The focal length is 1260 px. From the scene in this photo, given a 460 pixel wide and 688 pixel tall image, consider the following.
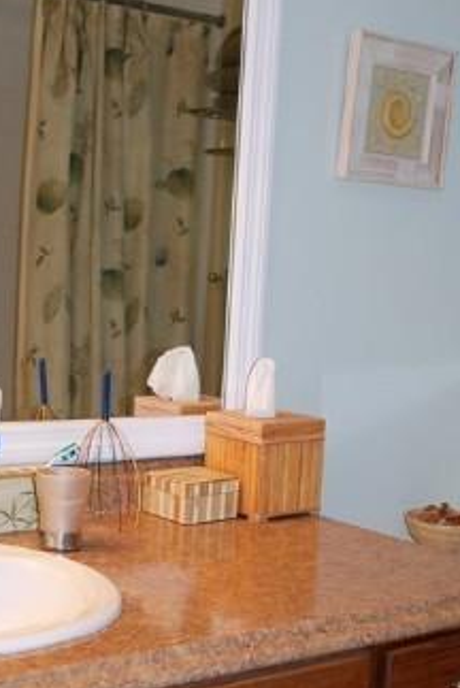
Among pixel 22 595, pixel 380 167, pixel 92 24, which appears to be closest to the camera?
pixel 22 595

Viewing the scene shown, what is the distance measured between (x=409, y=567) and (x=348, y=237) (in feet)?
2.47

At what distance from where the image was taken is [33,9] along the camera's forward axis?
190 cm

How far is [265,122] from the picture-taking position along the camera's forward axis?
2.17 metres

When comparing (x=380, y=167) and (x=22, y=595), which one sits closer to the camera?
(x=22, y=595)

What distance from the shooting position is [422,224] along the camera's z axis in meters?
2.47

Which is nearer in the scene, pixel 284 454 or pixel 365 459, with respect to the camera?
pixel 284 454

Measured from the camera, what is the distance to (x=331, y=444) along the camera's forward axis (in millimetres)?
2364

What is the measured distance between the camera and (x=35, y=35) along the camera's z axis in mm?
1900

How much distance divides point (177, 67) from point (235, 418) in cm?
58

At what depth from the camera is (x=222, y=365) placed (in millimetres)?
2172

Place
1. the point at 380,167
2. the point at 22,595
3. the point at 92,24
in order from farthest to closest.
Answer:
the point at 380,167
the point at 92,24
the point at 22,595

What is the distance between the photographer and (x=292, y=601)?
1.57m

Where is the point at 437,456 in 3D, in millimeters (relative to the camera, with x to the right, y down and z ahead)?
(424, 231, 2568)

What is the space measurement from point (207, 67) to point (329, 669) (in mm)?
1048

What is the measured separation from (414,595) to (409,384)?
2.88 ft

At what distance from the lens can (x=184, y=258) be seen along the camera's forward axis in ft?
6.95

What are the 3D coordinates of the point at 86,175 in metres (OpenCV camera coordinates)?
(-0.22, -0.26, 1.99)

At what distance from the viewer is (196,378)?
213cm

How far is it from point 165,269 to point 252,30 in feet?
1.40

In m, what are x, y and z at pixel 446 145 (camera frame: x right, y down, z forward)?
(0.42, -0.38, 2.47)

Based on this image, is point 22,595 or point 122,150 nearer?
point 22,595

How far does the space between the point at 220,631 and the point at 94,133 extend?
89 cm
